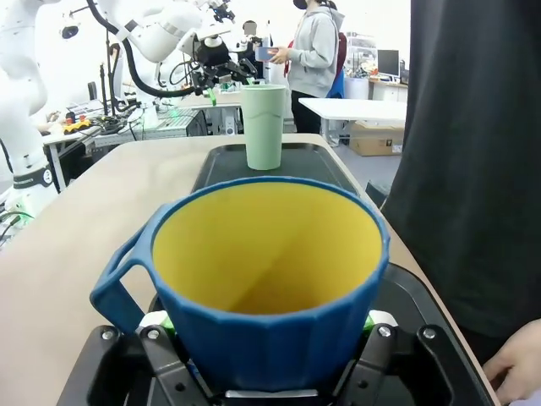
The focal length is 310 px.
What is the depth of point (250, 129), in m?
0.56
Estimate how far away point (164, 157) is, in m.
0.69
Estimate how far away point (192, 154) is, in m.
0.70
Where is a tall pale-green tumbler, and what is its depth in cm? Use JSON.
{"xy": [262, 101], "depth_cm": 52.5}
